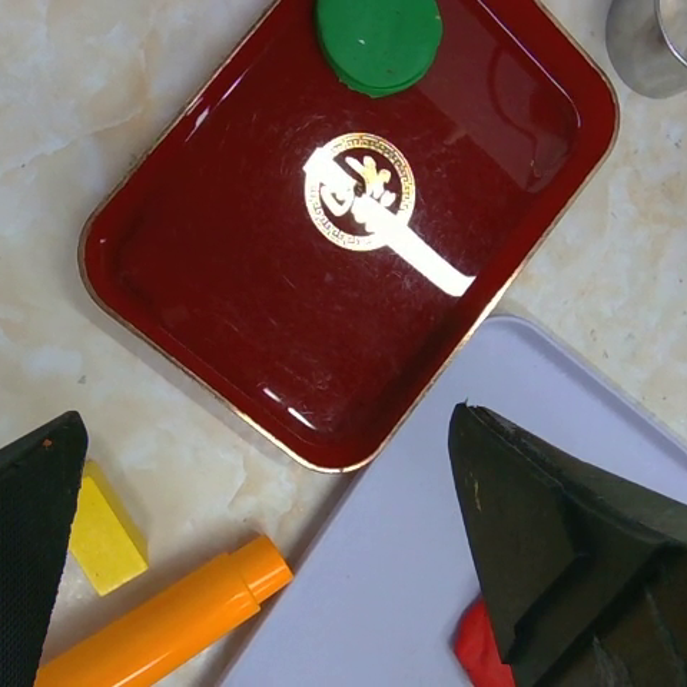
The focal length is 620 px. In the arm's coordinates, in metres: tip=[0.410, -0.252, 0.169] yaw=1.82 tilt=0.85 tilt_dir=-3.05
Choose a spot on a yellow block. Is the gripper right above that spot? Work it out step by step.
Yellow block: pixel (108, 550)
Where the gripper would land: (224, 374)
Error right in the image: about -0.053 m
Error up in the image: about -0.073 m
Image right, in the arm's axes = (cos(yaw), sin(yaw)) = (cos(1.82), sin(1.82)) = (-0.247, 0.969)
Image up, in the arm's axes = (-sin(yaw), cos(yaw)) = (-0.969, -0.247)
Move = error right * image right + error up * image up = -0.053 * (-0.247, 0.969) + (-0.073) * (-0.969, -0.247) = (0.084, -0.033) m
Target = tip + move = (0.410, -0.252) + (0.084, -0.033) = (0.494, -0.285) m
Distance to move = sqrt(0.084^2 + (-0.033)^2) = 0.090 m
Lined up (within 0.02 m)? 0.090 >= 0.02, so no
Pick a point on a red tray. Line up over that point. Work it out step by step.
Red tray: pixel (314, 328)
Where the gripper would land: (224, 374)
Error right in the image: about 0.044 m
Error up in the image: about 0.022 m
Image right, in the arm's axes = (cos(yaw), sin(yaw)) = (cos(1.82), sin(1.82)) = (-0.247, 0.969)
Image up, in the arm's axes = (-sin(yaw), cos(yaw)) = (-0.969, -0.247)
Move = error right * image right + error up * image up = 0.044 * (-0.247, 0.969) + 0.022 * (-0.969, -0.247) = (-0.032, 0.037) m
Target = tip + move = (0.410, -0.252) + (-0.032, 0.037) = (0.378, -0.215) m
Distance to move = sqrt((-0.032)^2 + 0.037^2) = 0.049 m
Already lined up (within 0.02 m)? 0.049 >= 0.02, so no
